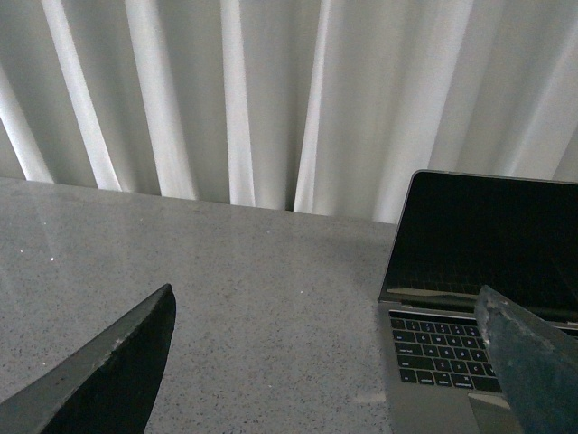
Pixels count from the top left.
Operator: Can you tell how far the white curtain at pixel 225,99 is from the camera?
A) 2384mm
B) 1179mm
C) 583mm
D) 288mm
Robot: C
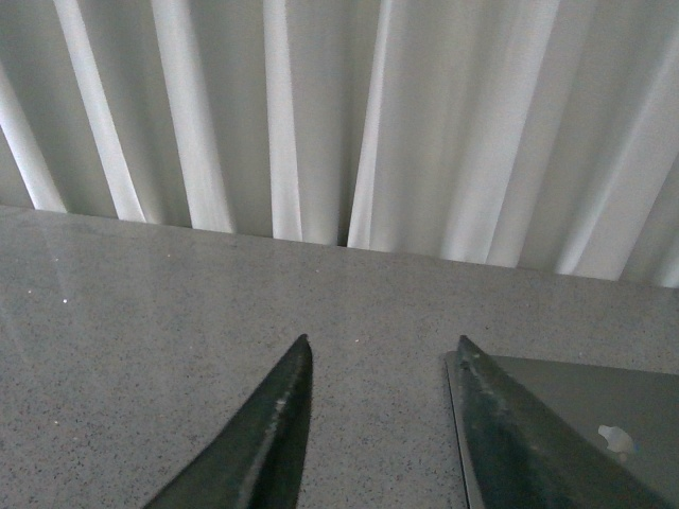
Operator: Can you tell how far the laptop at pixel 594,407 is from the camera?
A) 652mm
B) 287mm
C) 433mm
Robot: C
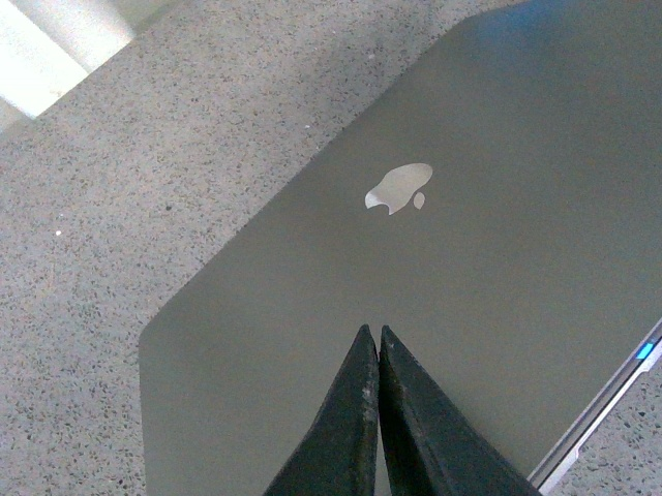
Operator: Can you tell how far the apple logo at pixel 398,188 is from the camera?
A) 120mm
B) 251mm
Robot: B
